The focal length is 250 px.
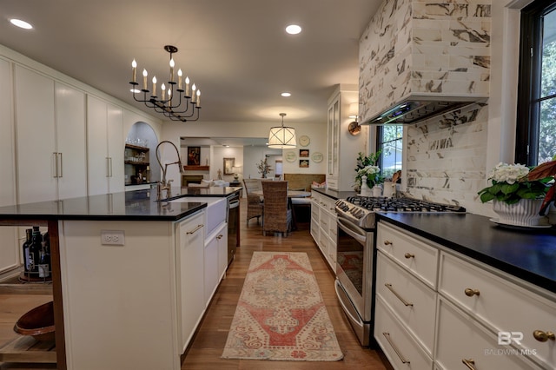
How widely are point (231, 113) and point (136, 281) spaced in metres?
4.89

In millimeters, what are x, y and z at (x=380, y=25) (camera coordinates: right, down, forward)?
(822, -1283, 2051)

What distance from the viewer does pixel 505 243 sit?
3.17ft

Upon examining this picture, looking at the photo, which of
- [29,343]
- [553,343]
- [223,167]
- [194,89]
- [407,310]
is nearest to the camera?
[553,343]

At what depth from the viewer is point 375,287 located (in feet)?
5.45

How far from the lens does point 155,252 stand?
1.39m

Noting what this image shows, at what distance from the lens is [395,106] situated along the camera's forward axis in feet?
5.97

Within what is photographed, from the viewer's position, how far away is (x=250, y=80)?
3.75 metres

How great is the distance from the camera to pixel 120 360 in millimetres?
1433

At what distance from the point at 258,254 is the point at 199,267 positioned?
1.82m

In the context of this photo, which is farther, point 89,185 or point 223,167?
point 223,167

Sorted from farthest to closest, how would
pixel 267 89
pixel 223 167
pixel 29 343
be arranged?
pixel 223 167, pixel 267 89, pixel 29 343

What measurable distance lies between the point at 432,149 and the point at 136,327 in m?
2.44

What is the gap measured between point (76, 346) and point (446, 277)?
1925 mm

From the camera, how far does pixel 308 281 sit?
2.71 m

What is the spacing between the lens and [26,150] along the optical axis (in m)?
3.03

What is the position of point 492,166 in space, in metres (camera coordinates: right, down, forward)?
(1.28, -0.11, 1.52)

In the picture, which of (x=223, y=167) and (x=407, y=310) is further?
(x=223, y=167)

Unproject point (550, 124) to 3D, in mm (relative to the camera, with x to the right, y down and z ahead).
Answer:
(1412, -313, 1320)

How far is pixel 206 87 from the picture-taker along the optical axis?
160 inches

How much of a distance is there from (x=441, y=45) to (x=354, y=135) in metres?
2.17

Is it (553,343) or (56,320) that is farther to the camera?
(56,320)

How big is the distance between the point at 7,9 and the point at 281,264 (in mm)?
3563
